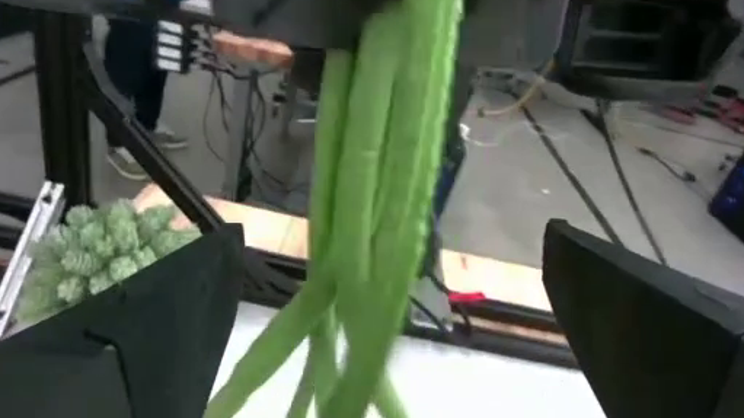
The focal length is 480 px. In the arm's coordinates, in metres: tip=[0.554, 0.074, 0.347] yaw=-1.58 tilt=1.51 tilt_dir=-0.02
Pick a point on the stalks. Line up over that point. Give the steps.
Stalks: pixel (383, 156)
Going straight down, the gripper lands at: (402, 247)
Offset right in the image ≈ -0.012 m
Offset up in the image ≈ -0.016 m (measured parallel to the ground, though from here the point appears above the landing spot)
Image right, in the arm's axes = (cos(yaw), sin(yaw)) = (cos(-1.58), sin(-1.58)) = (-0.009, -1.000)
Image up, in the arm's axes = (-sin(yaw), cos(yaw)) = (1.000, -0.009)
Move = offset right × image right + offset up × image up = -0.012 × (-0.009, -1.000) + (-0.016) × (1.000, -0.009) = (-0.016, 0.012) m
Target = tip + move = (0.554, 0.074) + (-0.016, 0.012) = (0.538, 0.086) m
Length of the move = √((-0.016)² + 0.012²) = 0.02000 m
Lined up before moving (within 0.02 m)? 0.02000 ≥ 0.02, so no
